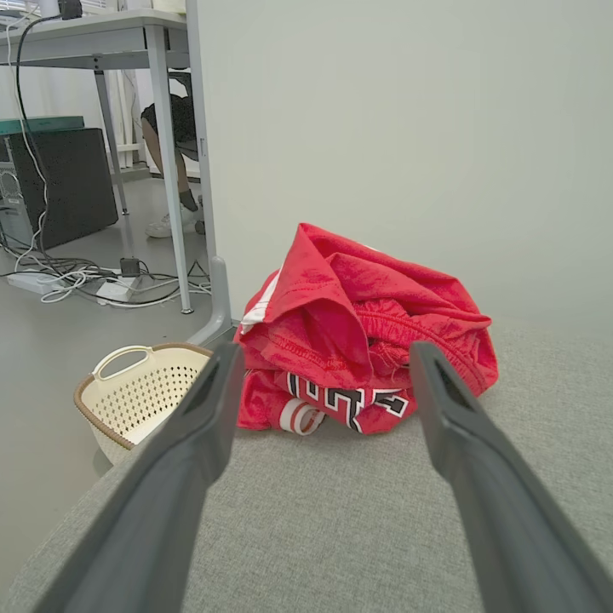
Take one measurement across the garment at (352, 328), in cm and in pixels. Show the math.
Real size ~ 17.7 cm
Endpoints: (236, 330), (488, 327)
Size in pixels = sqrt((488 - 236)**2 + (330 - 327)**2) = 252 px
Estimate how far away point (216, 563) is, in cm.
22.2
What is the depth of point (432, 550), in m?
0.22
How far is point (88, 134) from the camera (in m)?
1.93
